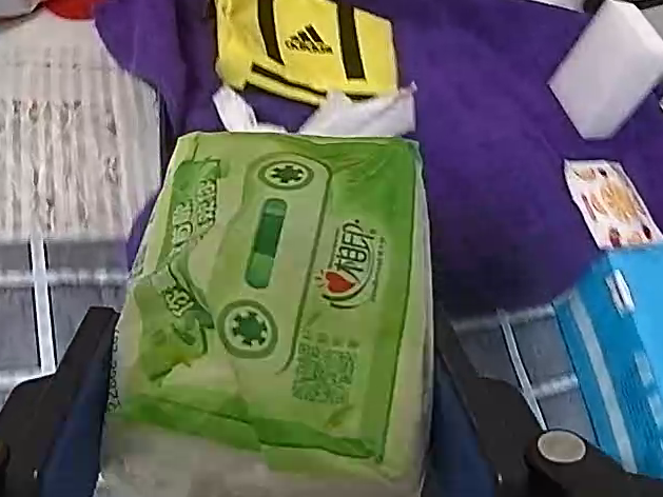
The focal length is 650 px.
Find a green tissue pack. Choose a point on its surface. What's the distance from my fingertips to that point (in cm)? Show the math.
Where the fingertips would meet: pixel (263, 327), depth ≈ 13.1 cm
Green tissue pack: pixel (272, 365), depth ≈ 9.6 cm
Forward = object depth - fingertip depth = 9.6 - 13.1 = -3.5 cm
Right of the fingertips ≈ 0.2 cm
Down from the fingertips ≈ -0.3 cm
Distance = √(forward² + right² + down²) = √((-3.5)² + 0.2² + (-0.3)²) = 3.5 cm
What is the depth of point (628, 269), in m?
0.26
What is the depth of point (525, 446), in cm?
7.6
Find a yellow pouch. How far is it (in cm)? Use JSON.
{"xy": [284, 42], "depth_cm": 34.5}
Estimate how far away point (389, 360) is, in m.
0.10
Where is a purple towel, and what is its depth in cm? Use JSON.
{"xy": [512, 242], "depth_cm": 27.4}
